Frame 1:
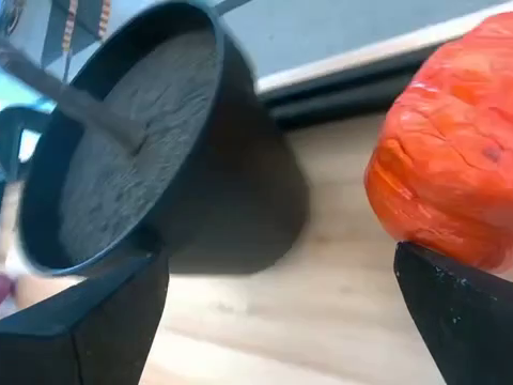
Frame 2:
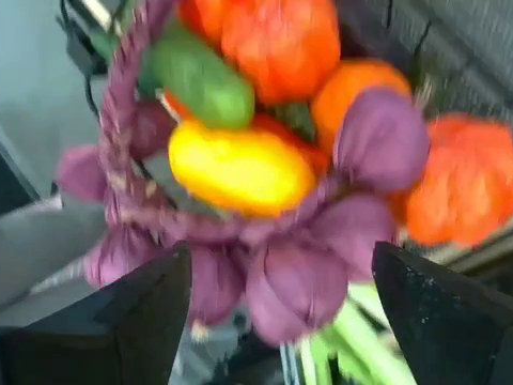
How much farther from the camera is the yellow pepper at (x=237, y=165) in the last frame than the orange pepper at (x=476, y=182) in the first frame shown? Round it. 11cm.
